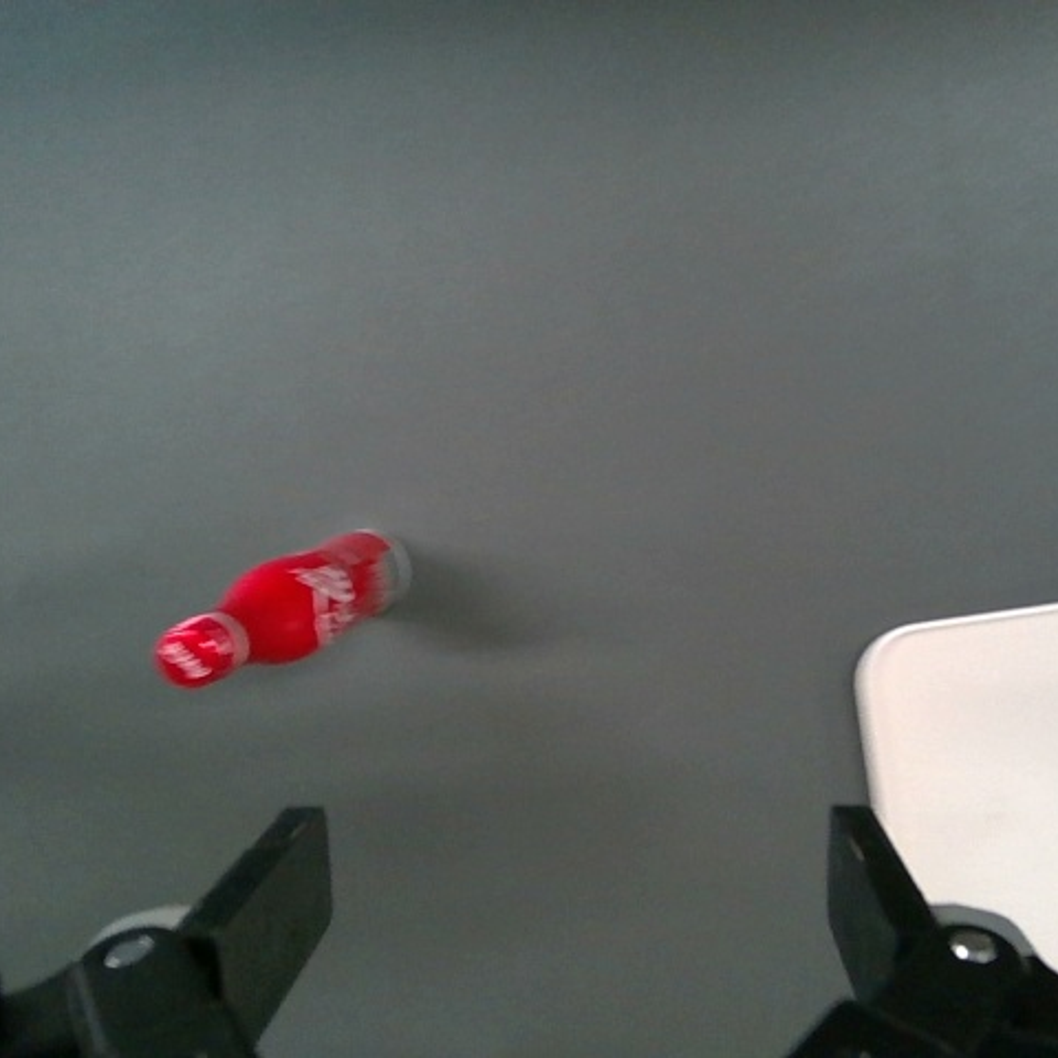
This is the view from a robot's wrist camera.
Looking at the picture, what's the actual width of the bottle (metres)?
0.047

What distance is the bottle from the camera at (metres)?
0.400

